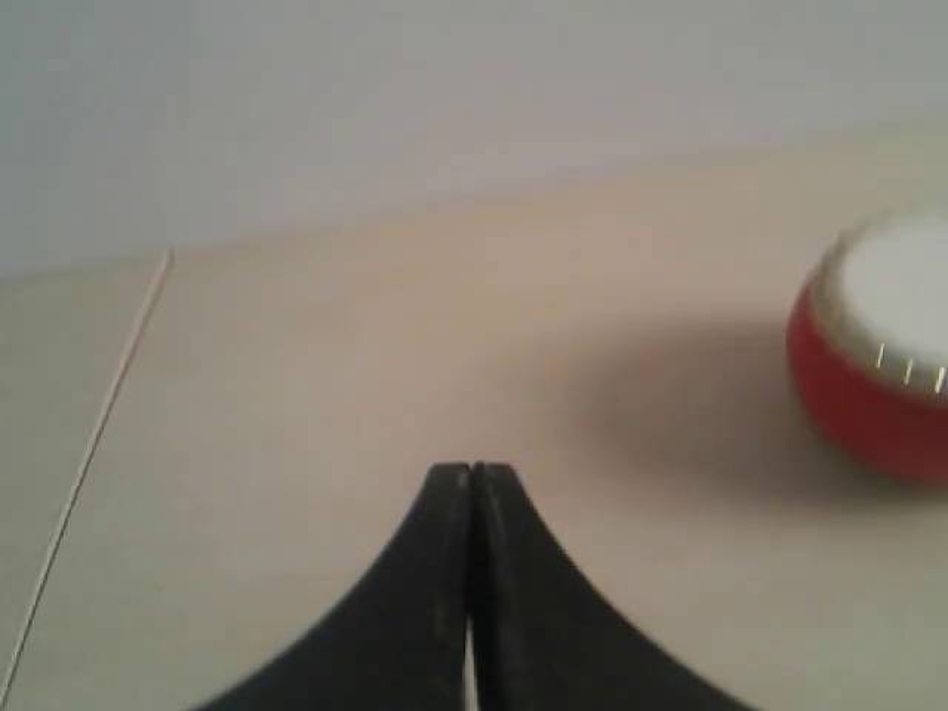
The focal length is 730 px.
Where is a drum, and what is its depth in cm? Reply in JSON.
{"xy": [867, 332], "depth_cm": 32.1}
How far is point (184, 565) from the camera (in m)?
0.46
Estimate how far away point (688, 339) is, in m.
0.47
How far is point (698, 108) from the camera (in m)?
0.53
